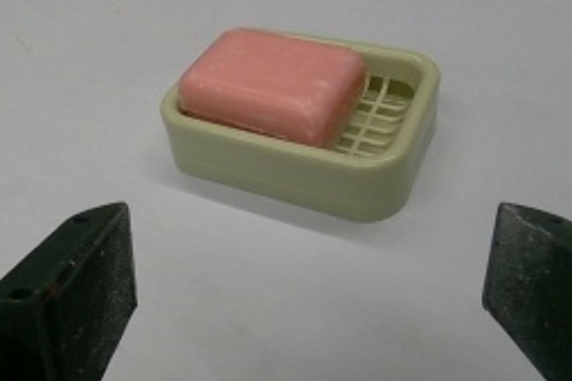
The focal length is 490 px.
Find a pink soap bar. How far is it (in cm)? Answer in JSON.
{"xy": [275, 84], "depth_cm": 21.6}
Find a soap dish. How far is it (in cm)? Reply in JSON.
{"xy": [347, 181], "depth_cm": 20.2}
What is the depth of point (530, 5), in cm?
30.7
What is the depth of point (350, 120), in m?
0.238
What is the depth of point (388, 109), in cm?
24.0
